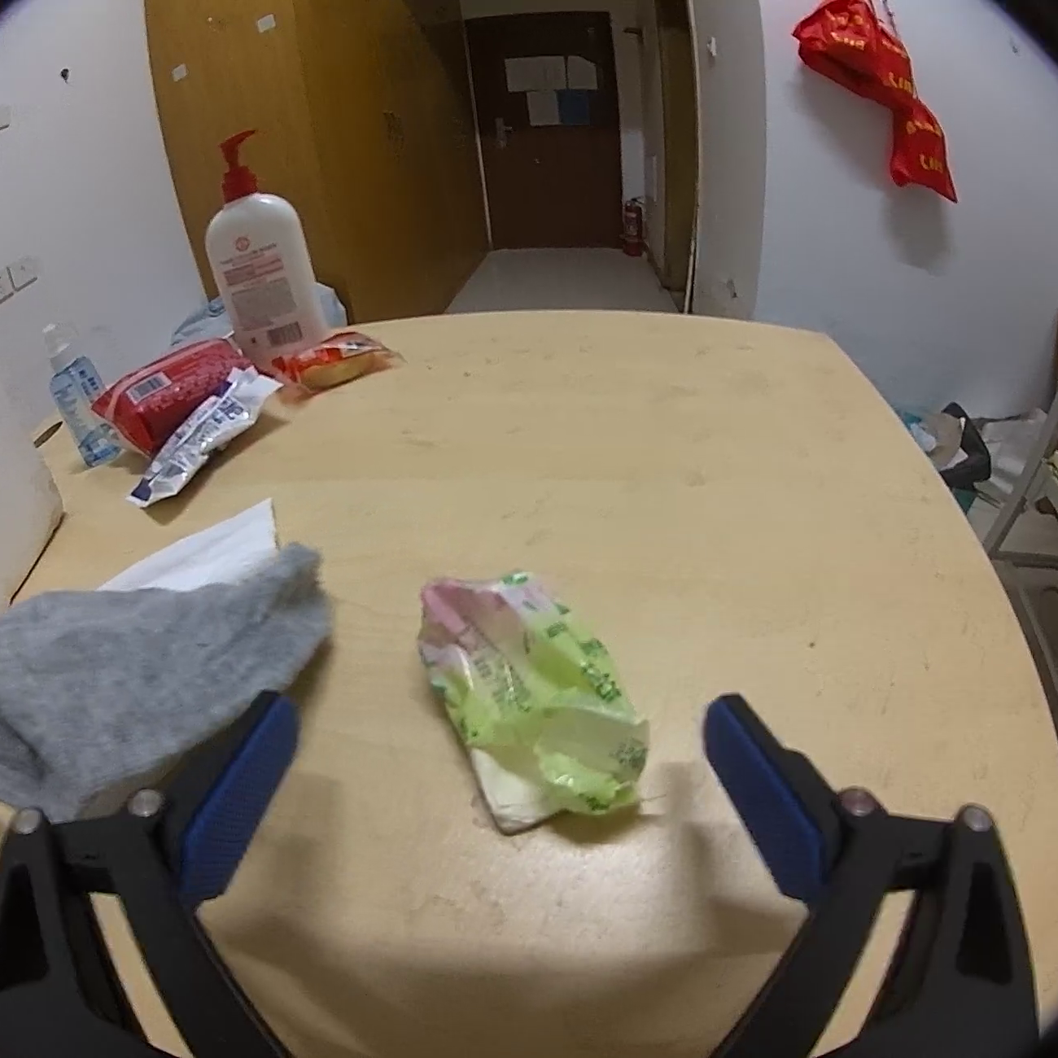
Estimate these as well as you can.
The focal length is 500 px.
Operator: If I exchange the positions of the red pouch and the crumpled green packet at pixel (539, 692), which way does the crumpled green packet at pixel (539, 692) travel in this photo, left or right?
Robot: left
Operator: With one ping from a sonar on the camera, would it pick up the echo off the red pouch before the one off the crumpled green packet at pixel (539, 692)?
Robot: no
Operator: If the pump bottle at pixel (263, 261) tows the crumpled green packet at pixel (539, 692) behind it, which way is the pair heading in the image, right or left?
Robot: left
Operator: If you read the image row by row starting at the top edge, which of the crumpled green packet at pixel (539, 692) or the red pouch comes up first?
Robot: the red pouch
Operator: If the photo were flipped upside down, which of the red pouch or the crumpled green packet at pixel (539, 692) would end up nearer the top edge?
Robot: the crumpled green packet
Operator: Relative to the red pouch, does the crumpled green packet at pixel (539, 692) belong to the foreground or the background of the shot?
Robot: the foreground
